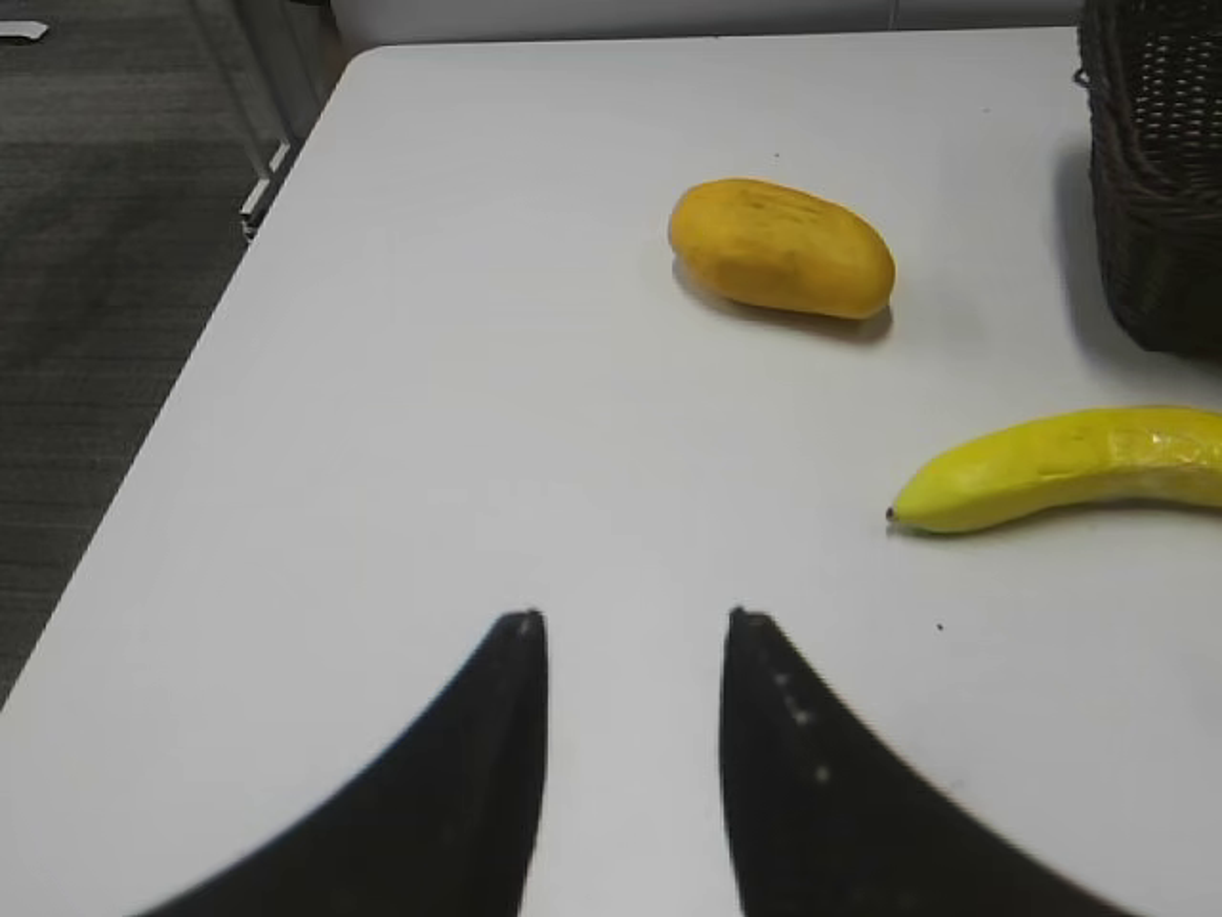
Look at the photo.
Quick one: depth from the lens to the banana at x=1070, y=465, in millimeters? 348
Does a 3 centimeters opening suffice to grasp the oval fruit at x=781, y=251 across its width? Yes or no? no
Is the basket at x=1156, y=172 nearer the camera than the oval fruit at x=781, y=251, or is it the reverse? basket
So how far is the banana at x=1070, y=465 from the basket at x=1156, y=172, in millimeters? 116
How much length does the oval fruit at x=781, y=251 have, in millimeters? 103
